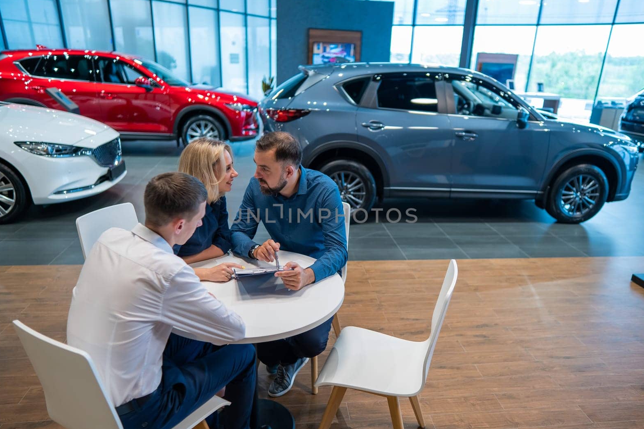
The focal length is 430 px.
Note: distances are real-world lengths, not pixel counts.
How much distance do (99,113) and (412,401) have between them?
626cm

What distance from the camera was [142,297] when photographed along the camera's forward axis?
4.18 ft

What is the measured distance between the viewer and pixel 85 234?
2109 millimetres

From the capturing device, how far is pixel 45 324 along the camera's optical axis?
2.78 m

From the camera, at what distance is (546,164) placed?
4.50m

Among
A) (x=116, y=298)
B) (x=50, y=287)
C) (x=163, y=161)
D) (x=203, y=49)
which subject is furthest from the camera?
(x=203, y=49)

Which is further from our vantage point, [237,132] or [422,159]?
[237,132]

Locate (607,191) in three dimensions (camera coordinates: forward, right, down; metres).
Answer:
(4.71, 3.10, -0.25)

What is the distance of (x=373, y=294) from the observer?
3.30 m

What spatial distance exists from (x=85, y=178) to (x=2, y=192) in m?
0.74

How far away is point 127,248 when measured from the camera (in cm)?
132

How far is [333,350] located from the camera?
1.98 meters

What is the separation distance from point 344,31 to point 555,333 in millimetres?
7871

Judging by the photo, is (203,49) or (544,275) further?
(203,49)

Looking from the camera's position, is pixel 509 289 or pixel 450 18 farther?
pixel 450 18

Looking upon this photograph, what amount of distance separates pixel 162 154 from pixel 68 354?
643 cm

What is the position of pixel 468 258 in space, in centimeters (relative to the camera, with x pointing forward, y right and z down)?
(395, 134, 40)

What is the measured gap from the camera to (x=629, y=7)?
974cm

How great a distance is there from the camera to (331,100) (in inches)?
168

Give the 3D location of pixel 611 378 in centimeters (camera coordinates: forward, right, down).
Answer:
(251, 168, 95)

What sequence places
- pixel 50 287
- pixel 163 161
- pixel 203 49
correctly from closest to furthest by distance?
pixel 50 287 < pixel 163 161 < pixel 203 49

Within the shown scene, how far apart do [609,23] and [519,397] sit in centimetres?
1092

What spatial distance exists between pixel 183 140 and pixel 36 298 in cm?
421
